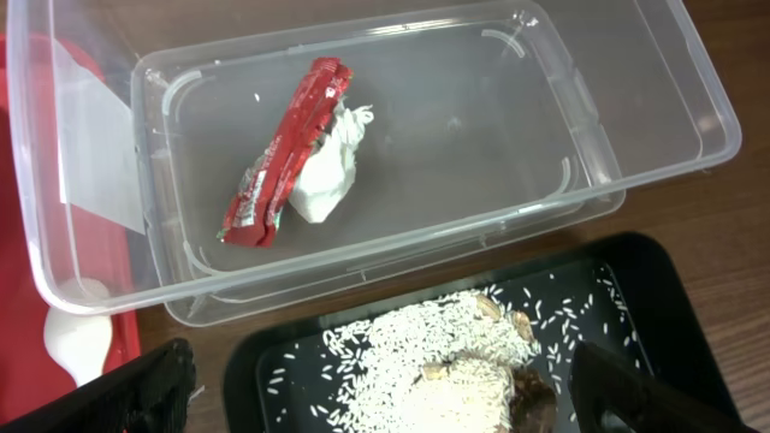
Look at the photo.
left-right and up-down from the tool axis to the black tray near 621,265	right 16.1 cm and down 6.9 cm
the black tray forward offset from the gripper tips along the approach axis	15.4 cm
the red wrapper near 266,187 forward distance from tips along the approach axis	12.6 cm
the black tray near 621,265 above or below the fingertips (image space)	above
